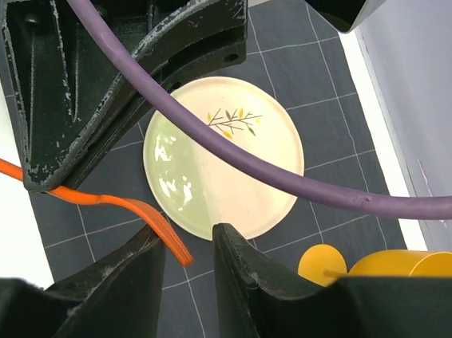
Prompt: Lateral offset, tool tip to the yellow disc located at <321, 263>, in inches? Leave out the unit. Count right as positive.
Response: +6.8

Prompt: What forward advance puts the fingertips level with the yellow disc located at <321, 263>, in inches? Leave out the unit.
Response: 4.4

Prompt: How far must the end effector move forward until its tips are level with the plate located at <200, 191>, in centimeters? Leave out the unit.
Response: 16.4

